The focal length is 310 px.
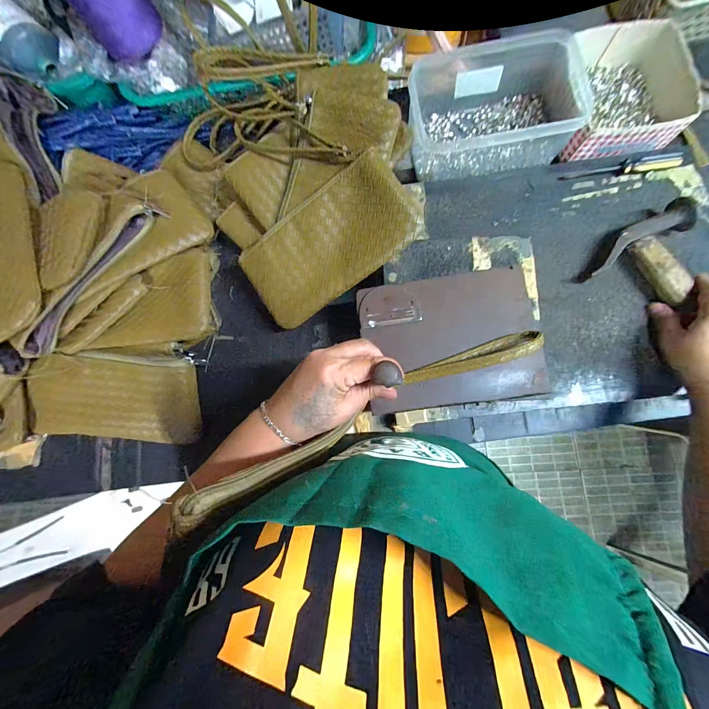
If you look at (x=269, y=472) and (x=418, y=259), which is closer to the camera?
(x=269, y=472)

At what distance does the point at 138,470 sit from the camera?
39.8 centimetres

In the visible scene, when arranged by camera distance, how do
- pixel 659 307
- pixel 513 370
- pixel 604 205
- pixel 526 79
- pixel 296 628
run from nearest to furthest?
pixel 296 628
pixel 513 370
pixel 659 307
pixel 604 205
pixel 526 79

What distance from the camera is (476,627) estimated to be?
14.4 centimetres

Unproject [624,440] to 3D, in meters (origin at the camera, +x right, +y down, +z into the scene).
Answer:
(0.913, 0.291, 1.049)

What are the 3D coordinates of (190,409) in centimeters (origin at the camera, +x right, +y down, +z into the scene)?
(-19.5, 6.6, 36.8)

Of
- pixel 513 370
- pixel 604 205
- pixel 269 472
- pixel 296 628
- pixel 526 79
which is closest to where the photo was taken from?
pixel 296 628

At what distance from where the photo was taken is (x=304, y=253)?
36.2 cm

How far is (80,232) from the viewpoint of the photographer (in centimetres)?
31.8

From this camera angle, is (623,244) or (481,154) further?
(481,154)

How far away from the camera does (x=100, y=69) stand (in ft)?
1.283

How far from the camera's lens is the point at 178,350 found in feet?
1.210

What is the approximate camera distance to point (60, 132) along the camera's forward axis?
1.243ft

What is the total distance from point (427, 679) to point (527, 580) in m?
0.063

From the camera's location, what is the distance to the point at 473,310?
1.047 feet

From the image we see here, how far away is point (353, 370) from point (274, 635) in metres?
0.159

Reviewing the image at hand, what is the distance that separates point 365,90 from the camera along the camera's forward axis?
0.352m

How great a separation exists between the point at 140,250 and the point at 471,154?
43.8 cm

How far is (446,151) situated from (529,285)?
0.232 m

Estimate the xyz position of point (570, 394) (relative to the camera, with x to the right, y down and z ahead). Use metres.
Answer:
(0.246, 0.045, 0.353)

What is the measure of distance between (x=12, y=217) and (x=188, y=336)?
0.207 metres

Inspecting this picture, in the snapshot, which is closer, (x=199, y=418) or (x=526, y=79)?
(x=199, y=418)

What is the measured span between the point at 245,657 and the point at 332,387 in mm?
152
